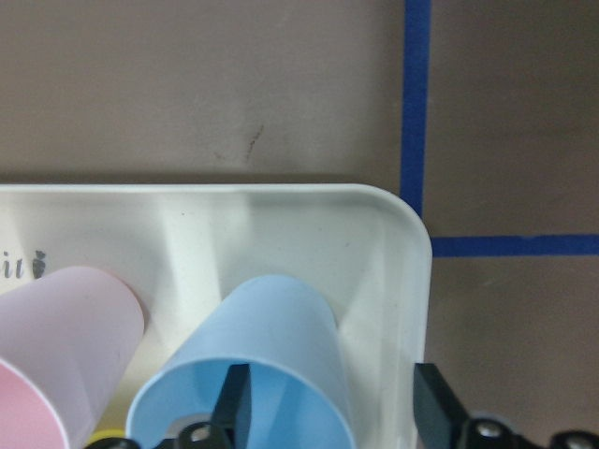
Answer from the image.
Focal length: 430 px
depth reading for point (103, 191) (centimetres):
20.6
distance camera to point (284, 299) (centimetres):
18.7
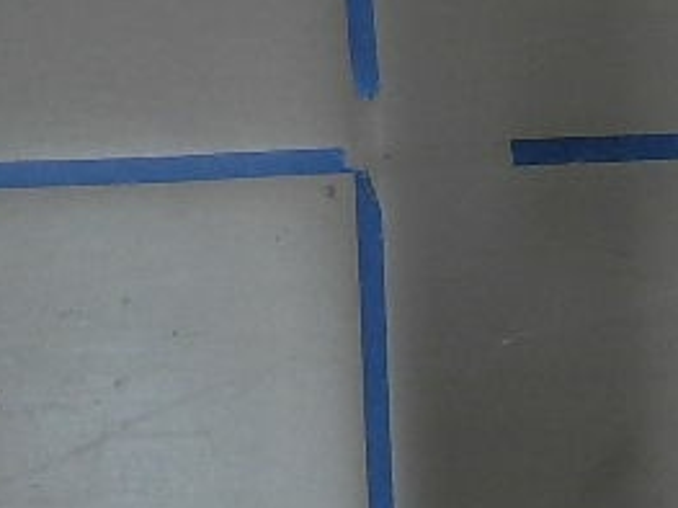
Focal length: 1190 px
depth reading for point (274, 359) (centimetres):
47.5
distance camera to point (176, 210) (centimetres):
46.9
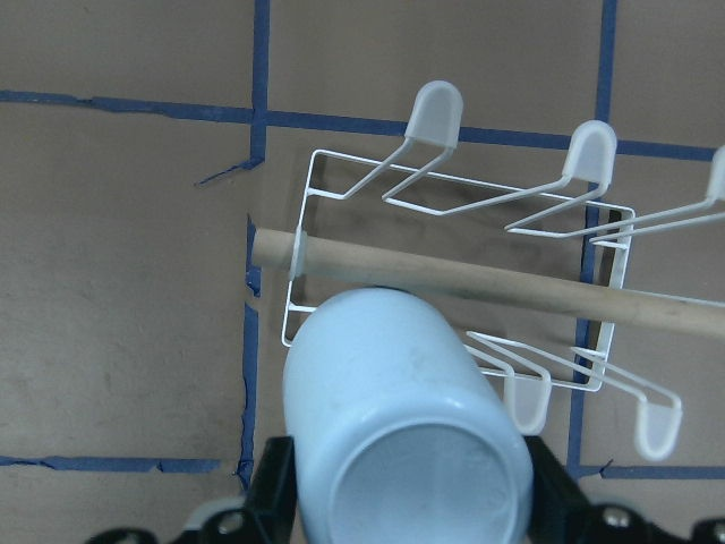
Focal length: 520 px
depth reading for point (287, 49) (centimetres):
34.7
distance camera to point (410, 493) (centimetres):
12.1
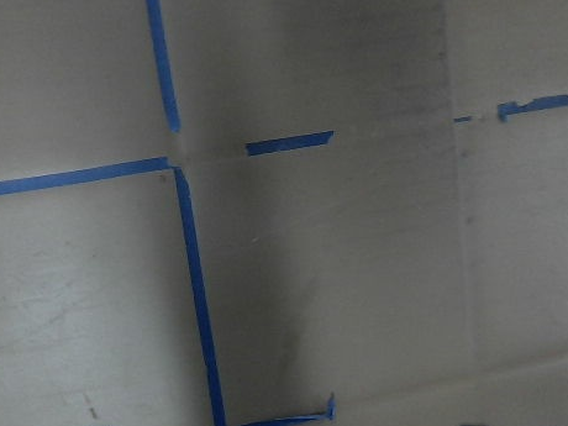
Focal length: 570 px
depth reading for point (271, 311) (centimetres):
48.8
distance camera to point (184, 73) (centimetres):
44.9
